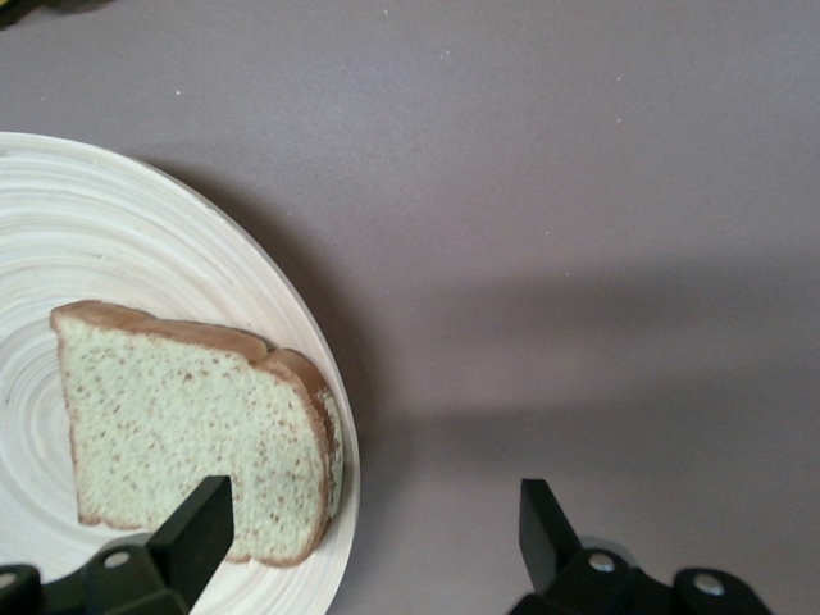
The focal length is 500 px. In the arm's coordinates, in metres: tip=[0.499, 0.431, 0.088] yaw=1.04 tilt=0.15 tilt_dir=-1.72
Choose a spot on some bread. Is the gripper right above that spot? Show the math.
Bread: at (192, 429)
Spot straight below the gripper: (411, 405)
Offset right in the image ≈ -0.084 m
Offset up in the image ≈ 0.004 m
Image right, in the arm's axes = (cos(yaw), sin(yaw)) = (cos(1.04), sin(1.04)) = (0.506, 0.862)
Image up, in the arm's axes = (-sin(yaw), cos(yaw)) = (-0.862, 0.506)
Move = offset right · image right + offset up · image up = -0.084 · (0.506, 0.862) + 0.004 · (-0.862, 0.506) = (-0.046, -0.070) m
Goal = tip + move = (0.499, 0.431) + (-0.046, -0.070) = (0.453, 0.361) m
Length of the move = √((-0.046)² + (-0.070)²) = 0.084 m
Lined up (within 0.02 m)? 0.084 ≥ 0.02, so no
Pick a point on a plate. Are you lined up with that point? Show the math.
Plate: at (127, 242)
Spot straight below the gripper: (411, 405)
Offset right in the image ≈ -0.117 m
Offset up in the image ≈ 0.080 m
Image right, in the arm's axes = (cos(yaw), sin(yaw)) = (cos(1.04), sin(1.04)) = (0.506, 0.862)
Image up, in the arm's axes = (-sin(yaw), cos(yaw)) = (-0.862, 0.506)
Move = offset right · image right + offset up · image up = -0.117 · (0.506, 0.862) + 0.080 · (-0.862, 0.506) = (-0.128, -0.060) m
Goal = tip + move = (0.499, 0.431) + (-0.128, -0.060) = (0.371, 0.371) m
Length of the move = √((-0.128)² + (-0.060)²) = 0.141 m
Lined up (within 0.02 m)? 0.141 ≥ 0.02, so no
